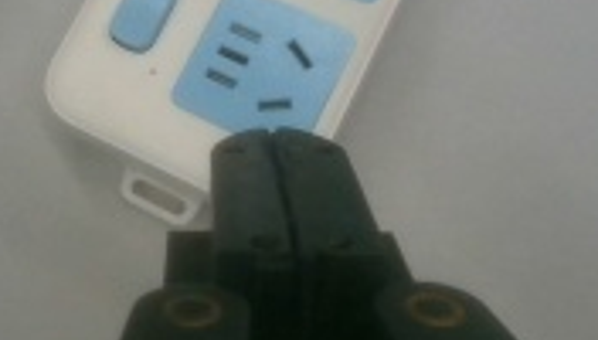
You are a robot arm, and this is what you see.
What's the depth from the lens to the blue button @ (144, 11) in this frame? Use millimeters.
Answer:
About 176 millimeters.
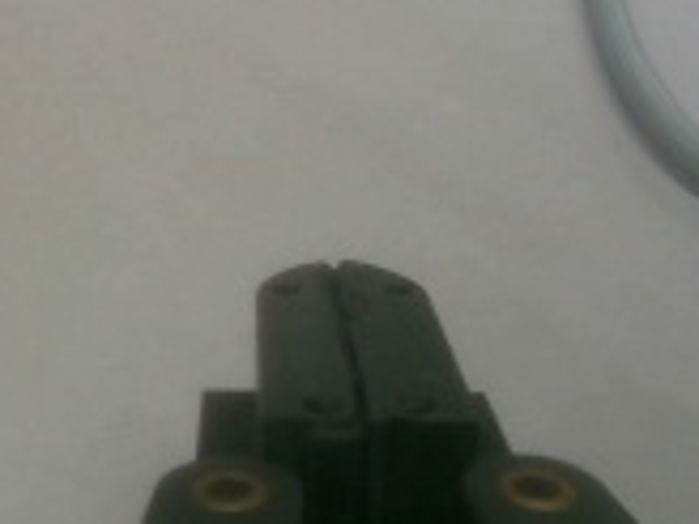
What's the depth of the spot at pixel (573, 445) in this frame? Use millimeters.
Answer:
About 162 millimeters.
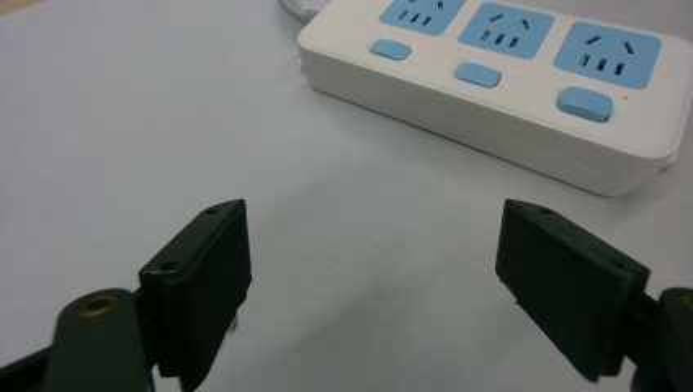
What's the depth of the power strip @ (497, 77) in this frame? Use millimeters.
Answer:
About 147 millimeters.
